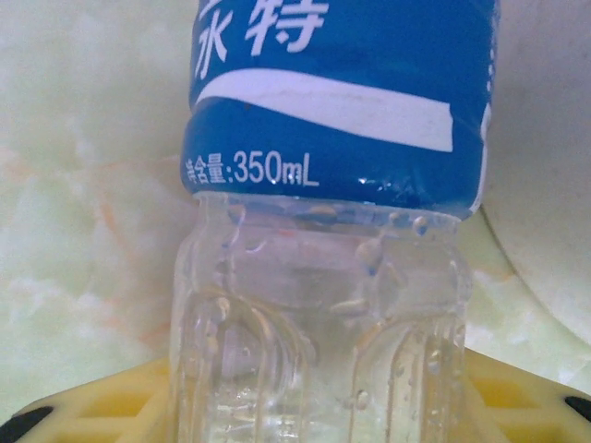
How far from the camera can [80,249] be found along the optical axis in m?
0.10

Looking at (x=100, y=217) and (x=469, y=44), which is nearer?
(x=469, y=44)

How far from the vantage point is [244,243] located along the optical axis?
0.06 meters

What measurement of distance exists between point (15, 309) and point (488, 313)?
0.15 m

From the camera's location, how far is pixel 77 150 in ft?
0.32

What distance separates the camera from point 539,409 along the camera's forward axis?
5.9 cm

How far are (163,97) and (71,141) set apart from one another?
2.8 cm

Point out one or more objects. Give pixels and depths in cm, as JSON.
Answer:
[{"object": "blue-labelled bottle", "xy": [323, 231], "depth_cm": 6.2}]

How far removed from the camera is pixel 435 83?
2.39 inches

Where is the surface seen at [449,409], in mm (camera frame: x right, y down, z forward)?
(27, 33, 63)

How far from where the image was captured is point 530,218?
11.7cm

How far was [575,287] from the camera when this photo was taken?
0.12 m

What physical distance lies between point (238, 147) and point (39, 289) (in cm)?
7.4

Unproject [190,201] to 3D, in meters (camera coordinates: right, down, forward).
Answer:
(-0.031, -0.006, 0.105)

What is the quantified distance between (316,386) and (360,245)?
0.03 meters

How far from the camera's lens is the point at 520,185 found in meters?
0.12

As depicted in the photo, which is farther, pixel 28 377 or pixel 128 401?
pixel 28 377
